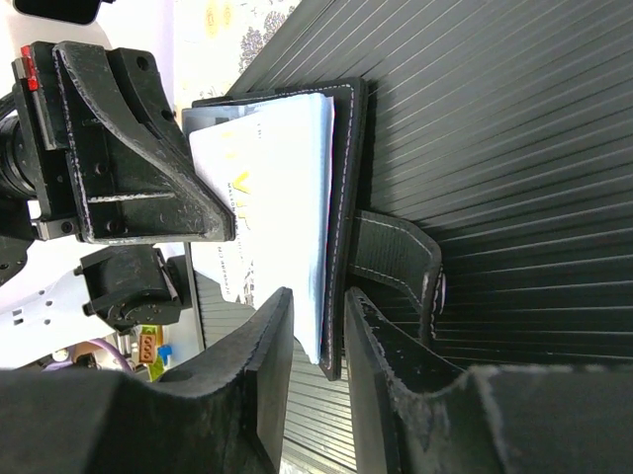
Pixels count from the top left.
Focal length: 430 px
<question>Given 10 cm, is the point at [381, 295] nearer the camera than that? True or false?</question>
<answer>False</answer>
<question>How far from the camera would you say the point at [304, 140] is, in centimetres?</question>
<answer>It's about 14.7 cm away.</answer>
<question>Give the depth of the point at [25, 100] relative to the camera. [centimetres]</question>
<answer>20.8 cm or so.</answer>
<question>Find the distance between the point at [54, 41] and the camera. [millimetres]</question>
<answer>227 mm from the camera.</answer>
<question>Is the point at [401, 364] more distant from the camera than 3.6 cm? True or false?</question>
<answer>True</answer>
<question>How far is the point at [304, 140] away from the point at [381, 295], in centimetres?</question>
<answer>It comes to 5.9 cm.</answer>
